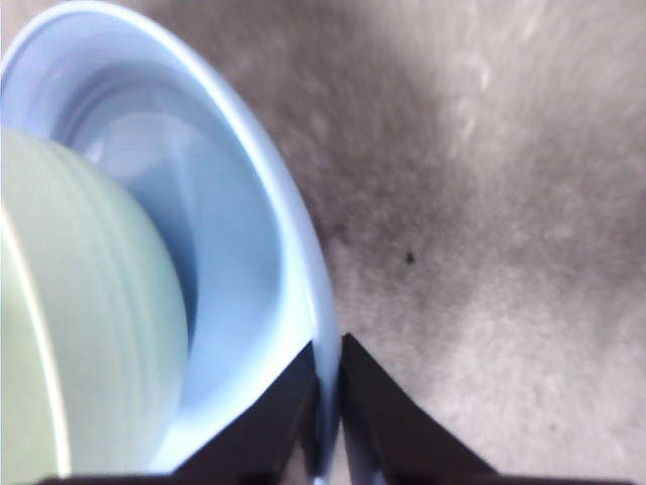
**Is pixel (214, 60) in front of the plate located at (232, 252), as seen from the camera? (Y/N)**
N

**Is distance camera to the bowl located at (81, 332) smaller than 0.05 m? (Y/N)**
N

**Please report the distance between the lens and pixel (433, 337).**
14.8 cm

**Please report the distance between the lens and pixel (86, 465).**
10.1 cm

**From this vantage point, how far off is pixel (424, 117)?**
14.0 cm

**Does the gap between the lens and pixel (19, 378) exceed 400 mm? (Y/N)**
N

